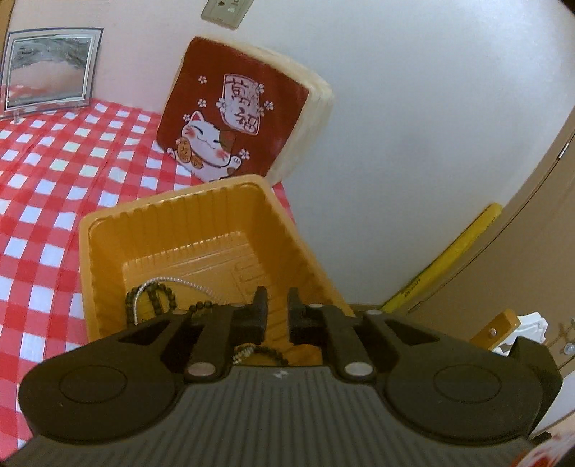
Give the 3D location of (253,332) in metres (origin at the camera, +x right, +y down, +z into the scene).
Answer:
(-0.010, 0.039, 0.095)

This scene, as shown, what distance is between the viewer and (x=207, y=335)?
7.7 cm

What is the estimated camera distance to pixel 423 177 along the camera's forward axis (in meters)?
0.84

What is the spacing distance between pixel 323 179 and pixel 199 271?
559mm

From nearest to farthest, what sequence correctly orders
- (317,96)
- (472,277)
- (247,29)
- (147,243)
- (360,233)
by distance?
1. (147,243)
2. (317,96)
3. (247,29)
4. (360,233)
5. (472,277)

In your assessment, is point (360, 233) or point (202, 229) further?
point (360, 233)

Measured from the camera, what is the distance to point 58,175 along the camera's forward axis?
281 mm

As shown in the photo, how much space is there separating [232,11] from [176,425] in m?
0.61

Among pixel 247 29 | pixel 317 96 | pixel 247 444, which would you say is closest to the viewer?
pixel 247 444

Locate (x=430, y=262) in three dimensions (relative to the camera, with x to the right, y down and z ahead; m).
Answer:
(0.803, 0.181, 1.270)

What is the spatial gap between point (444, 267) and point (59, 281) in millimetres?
1483

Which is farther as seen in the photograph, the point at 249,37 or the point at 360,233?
the point at 360,233

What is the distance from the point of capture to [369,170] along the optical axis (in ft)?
2.55

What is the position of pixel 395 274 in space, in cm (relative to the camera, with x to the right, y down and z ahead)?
(58.6, 23.9, 127.4)

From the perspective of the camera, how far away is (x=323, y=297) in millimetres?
237

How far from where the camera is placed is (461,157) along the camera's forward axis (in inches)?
31.70

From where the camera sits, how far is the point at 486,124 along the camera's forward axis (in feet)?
2.34

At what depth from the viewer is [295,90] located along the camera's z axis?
315 mm

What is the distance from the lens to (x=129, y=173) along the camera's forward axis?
14.13 inches

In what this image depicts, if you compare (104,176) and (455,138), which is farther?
(455,138)

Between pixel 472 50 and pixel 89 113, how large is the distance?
100.6 cm

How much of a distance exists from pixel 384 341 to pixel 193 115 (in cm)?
42.3

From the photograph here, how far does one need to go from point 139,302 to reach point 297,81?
32.0 cm
